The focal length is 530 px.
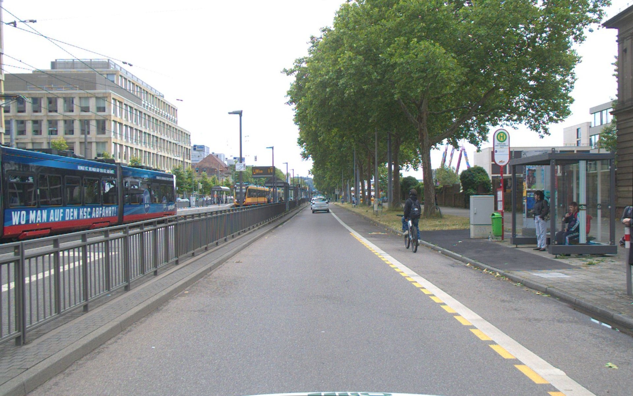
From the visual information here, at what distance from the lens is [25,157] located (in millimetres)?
19663

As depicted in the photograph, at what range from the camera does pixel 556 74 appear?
33813 millimetres

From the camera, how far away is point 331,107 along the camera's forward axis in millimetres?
28796

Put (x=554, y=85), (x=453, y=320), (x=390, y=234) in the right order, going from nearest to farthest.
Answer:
(x=453, y=320)
(x=390, y=234)
(x=554, y=85)

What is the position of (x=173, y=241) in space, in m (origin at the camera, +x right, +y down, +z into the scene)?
(-2.94, 0.88, 10.61)

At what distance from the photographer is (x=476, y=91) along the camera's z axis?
32.9 meters

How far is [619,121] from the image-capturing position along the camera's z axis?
88.4 feet

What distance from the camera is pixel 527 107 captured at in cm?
3392

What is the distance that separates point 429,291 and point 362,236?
1372cm

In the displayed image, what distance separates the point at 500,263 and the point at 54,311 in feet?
31.5

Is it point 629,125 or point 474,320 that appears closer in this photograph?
point 474,320

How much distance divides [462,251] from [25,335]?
40.6 feet

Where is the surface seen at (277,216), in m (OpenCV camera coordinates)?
(-3.04, 1.43, 36.44)

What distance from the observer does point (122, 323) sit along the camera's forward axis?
6.14 m

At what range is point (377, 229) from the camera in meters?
27.0

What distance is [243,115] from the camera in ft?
70.3

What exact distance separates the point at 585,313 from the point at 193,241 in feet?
26.5

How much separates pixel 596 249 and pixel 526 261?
1776mm

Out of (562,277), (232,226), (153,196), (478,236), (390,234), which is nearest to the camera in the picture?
(562,277)

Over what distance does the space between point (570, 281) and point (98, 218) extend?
22238mm

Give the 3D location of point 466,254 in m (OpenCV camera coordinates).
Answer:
(4.00, 1.57, 14.78)

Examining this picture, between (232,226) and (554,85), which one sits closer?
(232,226)

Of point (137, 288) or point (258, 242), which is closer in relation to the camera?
point (137, 288)
